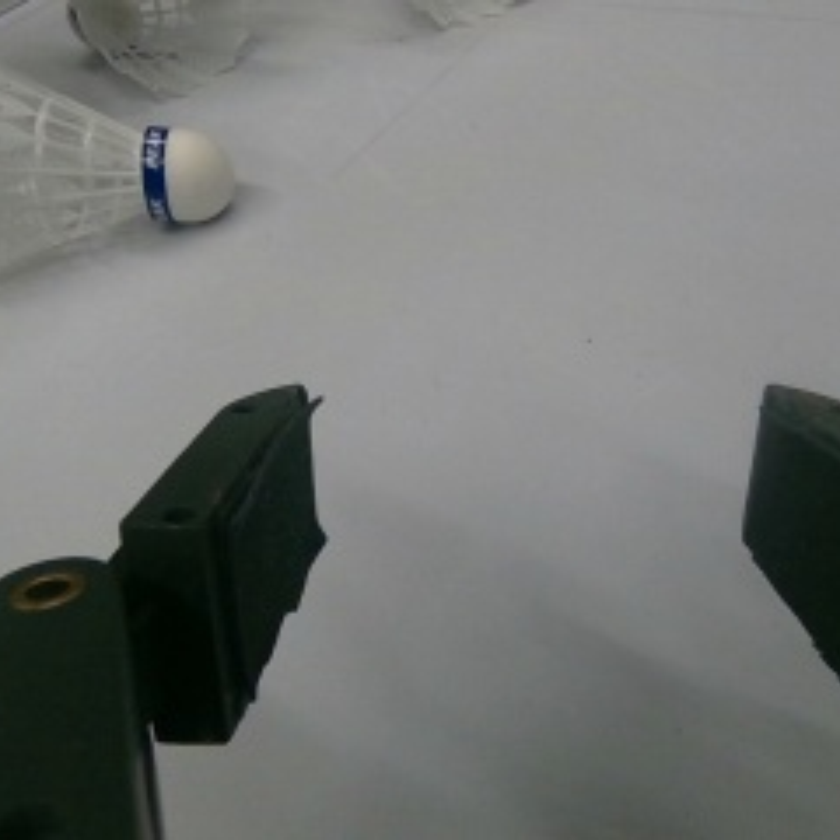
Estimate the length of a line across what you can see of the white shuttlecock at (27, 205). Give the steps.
Real size ≈ 4.8 cm
Edges: (5, 266), (68, 99)
Size in the image = sqrt((68 - 5)^2 + (266 - 99)^2) = 178 px
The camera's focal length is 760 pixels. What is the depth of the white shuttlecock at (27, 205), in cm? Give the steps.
Distance = focal length * real size / size in the image = 760 * 4.8 / 178 = 20.5 cm
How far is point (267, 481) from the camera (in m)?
0.082
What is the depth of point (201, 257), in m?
0.211
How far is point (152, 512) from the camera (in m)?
0.071
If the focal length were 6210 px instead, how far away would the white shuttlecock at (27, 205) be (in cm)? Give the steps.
Distance = focal length * real size / size in the image = 6210 * 4.8 / 178 = 167.5 cm
